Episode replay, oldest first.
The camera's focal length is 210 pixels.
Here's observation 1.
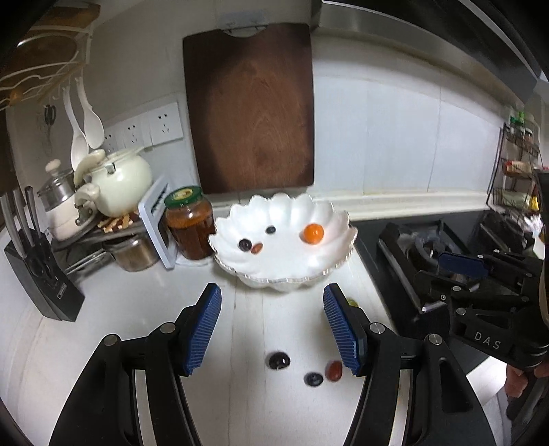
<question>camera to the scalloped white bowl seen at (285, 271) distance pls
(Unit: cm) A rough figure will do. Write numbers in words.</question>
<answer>Thirty-nine centimetres</answer>
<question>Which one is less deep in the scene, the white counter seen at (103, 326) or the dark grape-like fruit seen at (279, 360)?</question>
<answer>The dark grape-like fruit</answer>
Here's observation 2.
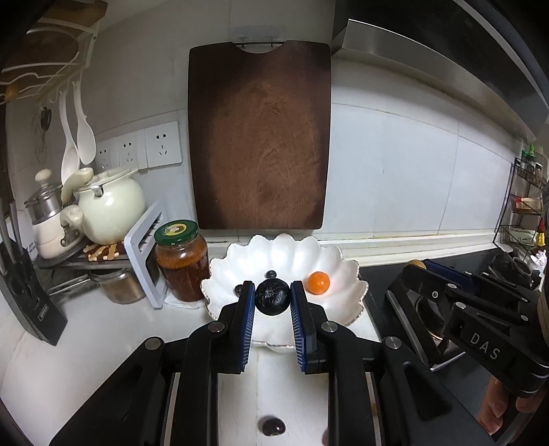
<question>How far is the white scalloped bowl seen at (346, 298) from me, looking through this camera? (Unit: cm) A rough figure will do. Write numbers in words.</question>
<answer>Thirty-five centimetres</answer>
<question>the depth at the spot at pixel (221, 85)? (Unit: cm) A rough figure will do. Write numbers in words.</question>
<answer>Thirty-one centimetres</answer>
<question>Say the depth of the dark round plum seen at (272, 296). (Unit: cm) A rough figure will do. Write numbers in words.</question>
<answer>Twelve centimetres</answer>
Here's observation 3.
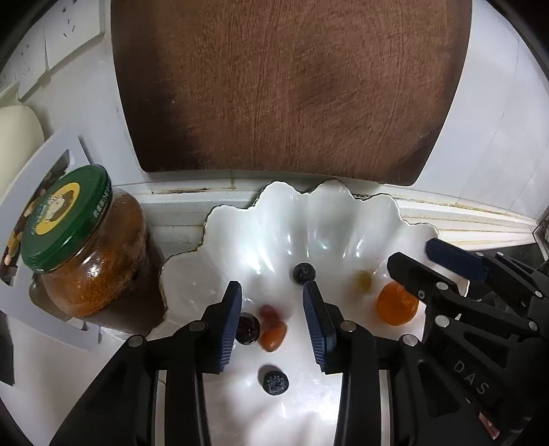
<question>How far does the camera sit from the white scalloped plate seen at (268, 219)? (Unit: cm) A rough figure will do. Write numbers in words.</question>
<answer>Twenty centimetres</answer>
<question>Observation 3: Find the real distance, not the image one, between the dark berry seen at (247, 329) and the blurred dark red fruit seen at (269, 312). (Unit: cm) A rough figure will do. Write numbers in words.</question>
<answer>Three centimetres</answer>
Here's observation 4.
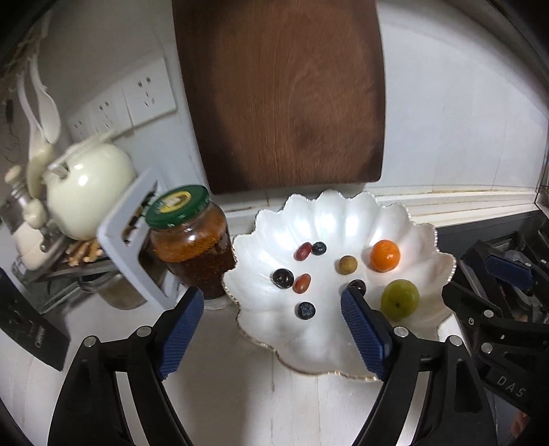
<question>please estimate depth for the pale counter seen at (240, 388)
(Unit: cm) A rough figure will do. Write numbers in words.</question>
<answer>Nineteen centimetres</answer>
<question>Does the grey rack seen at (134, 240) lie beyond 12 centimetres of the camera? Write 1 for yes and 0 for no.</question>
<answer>1</answer>
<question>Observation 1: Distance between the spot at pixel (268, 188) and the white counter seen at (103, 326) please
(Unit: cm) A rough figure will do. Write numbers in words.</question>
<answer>Forty-nine centimetres</answer>
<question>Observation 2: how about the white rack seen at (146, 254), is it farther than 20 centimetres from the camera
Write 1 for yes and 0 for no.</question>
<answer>1</answer>
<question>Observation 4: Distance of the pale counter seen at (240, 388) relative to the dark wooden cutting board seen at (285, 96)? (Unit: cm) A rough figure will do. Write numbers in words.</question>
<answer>Thirty-five centimetres</answer>
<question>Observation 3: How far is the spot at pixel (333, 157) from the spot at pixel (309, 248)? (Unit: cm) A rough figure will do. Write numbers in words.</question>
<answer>Ten centimetres</answer>
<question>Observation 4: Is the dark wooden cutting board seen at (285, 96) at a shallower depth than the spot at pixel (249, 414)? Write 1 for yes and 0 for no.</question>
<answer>0</answer>
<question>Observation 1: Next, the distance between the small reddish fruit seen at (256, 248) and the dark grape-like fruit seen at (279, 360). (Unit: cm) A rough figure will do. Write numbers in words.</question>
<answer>Twenty-four centimetres</answer>
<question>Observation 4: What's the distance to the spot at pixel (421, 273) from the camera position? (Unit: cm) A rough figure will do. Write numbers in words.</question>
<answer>Twenty-three centimetres</answer>
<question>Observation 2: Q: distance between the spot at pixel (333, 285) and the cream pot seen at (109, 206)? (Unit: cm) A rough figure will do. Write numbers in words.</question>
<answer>Forty-five centimetres</answer>
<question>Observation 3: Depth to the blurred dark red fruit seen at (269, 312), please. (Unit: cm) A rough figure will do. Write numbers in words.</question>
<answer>Eighteen centimetres</answer>
